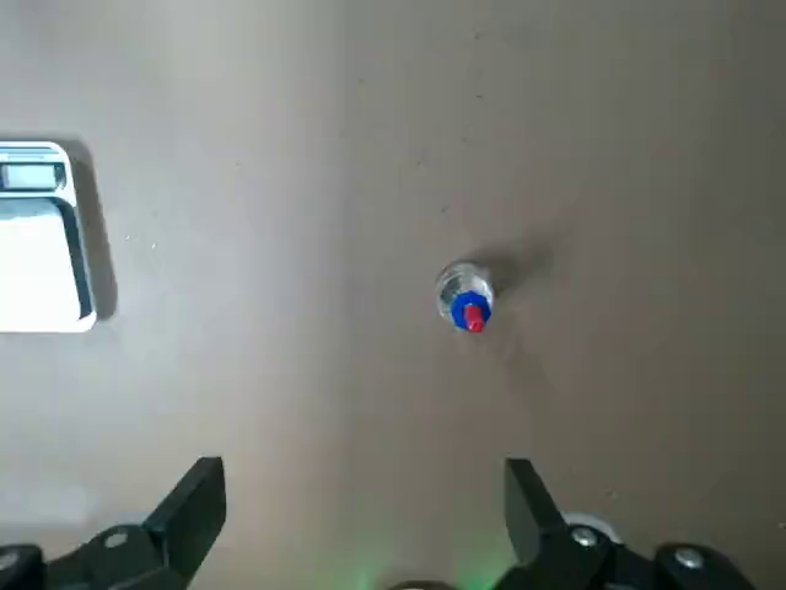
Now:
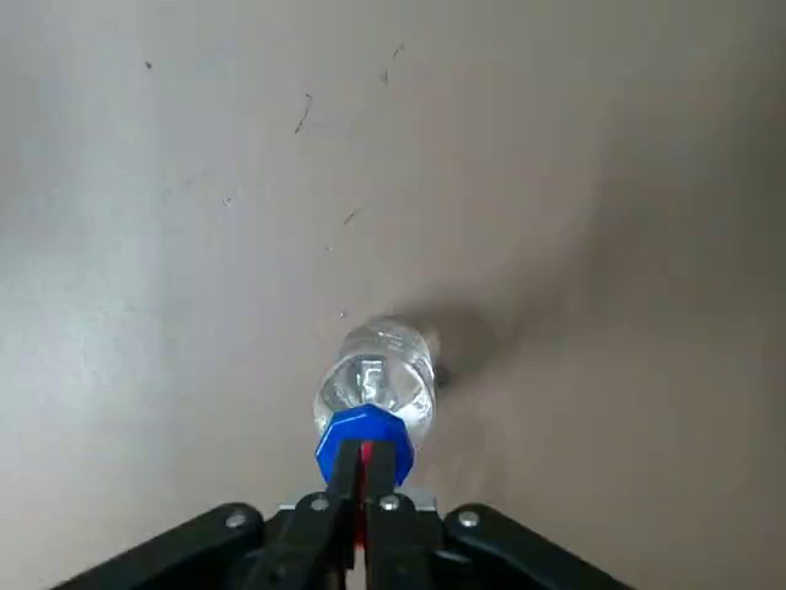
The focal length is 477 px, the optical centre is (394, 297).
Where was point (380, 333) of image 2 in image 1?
[462, 267]
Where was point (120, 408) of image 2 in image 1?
[318, 314]
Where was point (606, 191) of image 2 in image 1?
[574, 193]
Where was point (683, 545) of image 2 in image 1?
[619, 380]
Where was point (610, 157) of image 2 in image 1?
[577, 176]
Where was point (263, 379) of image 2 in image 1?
[396, 295]
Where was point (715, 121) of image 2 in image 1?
[628, 157]
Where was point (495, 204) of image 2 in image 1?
[518, 201]
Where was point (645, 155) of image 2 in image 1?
[594, 174]
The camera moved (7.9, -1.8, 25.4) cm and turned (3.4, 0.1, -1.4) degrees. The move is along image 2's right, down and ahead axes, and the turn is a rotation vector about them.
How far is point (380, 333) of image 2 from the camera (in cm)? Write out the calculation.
In image 1: (462, 267)
Lens distortion: small
Without the rotation = (462, 267) rotated by (-3.4, -0.1, 1.4) degrees = (461, 297)
Parallax in x = 461 - 380 = 81 px
Pixels from centre = 461 - 394 = 67 px
Depth = (focal length * move right - pixels from centre * move ahead) / parallax = (477 * 7.9 - 67 * 25.4) / 81 = (3768.3 - 1701.8) / 81 = 2066.5 / 81 = 25.5 cm
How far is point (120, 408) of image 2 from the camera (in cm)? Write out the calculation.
In image 1: (318, 314)
Lens distortion: small
Without the rotation = (318, 314) rotated by (-3.4, -0.1, 1.4) degrees = (316, 341)
Parallax in x = 316 - 120 = 196 px
Pixels from centre = 316 - 394 = -78 px
Depth = (focal length * move right - pixels from centre * move ahead) / parallax = (477 * 7.9 - (-78) * 25.4) / 196 = (3768.3 - (-1981.2)) / 196 = 5749.5 / 196 = 29.3 cm
